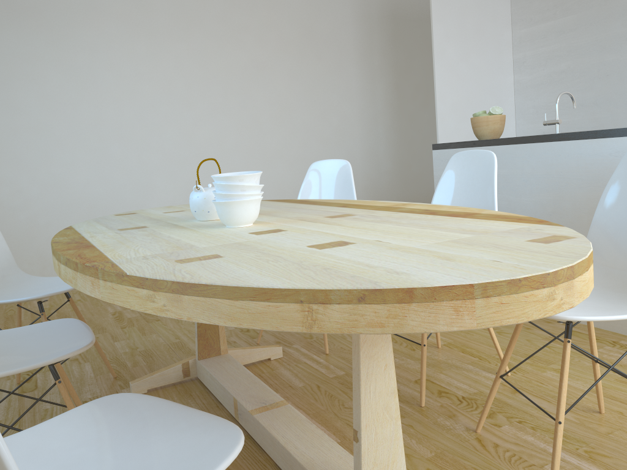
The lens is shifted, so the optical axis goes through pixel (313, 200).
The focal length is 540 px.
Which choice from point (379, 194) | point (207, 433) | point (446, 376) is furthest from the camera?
point (379, 194)

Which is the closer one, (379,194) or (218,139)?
(218,139)

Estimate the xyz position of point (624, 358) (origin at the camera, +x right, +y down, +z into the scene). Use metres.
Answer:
(1.28, 0.65, 2.23)

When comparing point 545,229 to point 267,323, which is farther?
point 545,229

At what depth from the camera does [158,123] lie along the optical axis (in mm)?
4873

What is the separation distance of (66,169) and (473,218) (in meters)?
3.99

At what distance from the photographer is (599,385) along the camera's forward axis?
1.76 metres

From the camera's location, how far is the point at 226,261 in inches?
41.0

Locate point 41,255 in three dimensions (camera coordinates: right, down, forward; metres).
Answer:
(-2.23, 0.45, 4.46)

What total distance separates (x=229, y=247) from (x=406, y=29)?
5508mm

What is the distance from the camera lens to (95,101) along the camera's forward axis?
4614 millimetres

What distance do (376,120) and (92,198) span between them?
3057mm

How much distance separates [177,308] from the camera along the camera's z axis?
91cm

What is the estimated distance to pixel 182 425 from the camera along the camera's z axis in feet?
3.11

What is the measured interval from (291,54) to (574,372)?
13.7 feet

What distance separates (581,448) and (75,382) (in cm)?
201

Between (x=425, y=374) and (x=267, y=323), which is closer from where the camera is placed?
(x=267, y=323)

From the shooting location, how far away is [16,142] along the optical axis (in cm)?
434

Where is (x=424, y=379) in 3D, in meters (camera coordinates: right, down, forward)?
(0.40, 0.65, 1.96)

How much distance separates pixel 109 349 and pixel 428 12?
517 cm

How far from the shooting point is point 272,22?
5367mm

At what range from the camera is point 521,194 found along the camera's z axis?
2.94 m

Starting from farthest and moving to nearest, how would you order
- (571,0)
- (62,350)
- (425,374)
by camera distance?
(571,0)
(425,374)
(62,350)
